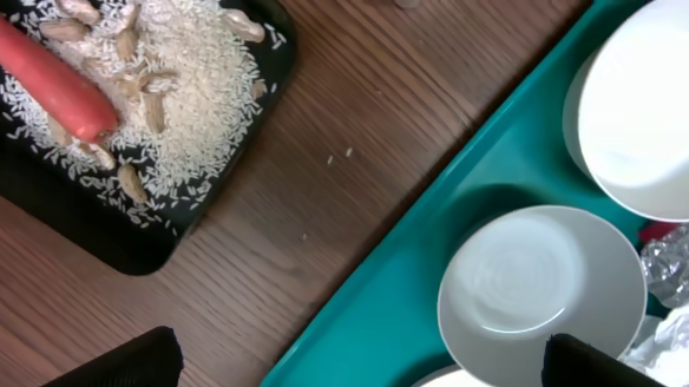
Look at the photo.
the carrot at (50, 77) vert. offset from the gripper's centerline, wrist cam: up 46 mm
the black tray at (103, 230) side-to-side offset relative to the gripper: left 178 mm
end effector lateral offset to the teal tray at (386, 319): right 17 mm
hand lateral shift for the carrot at (50, 77): left 186 mm
TCP approach offset of the teal tray at (386, 319): 146 mm
